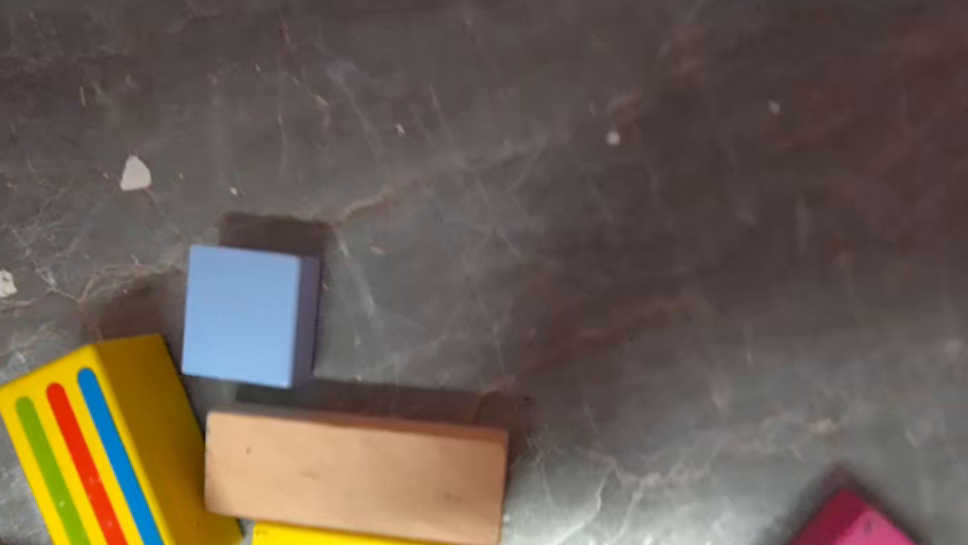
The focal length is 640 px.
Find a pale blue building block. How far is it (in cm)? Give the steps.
Position in the image: (253, 293)
Edges: (185, 311), (315, 323)
Span in the image = √((315 - 185)² + (323 - 311)²) = 131 px
Physical span ≈ 3.1 cm
Depth = focal length × physical span / span in the image = 640 × 3.1 / 131 = 15.1 cm
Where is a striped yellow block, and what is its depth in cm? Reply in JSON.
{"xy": [102, 424], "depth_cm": 14.6}
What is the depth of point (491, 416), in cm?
16.6
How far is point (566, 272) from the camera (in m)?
0.161
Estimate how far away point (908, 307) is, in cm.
15.3
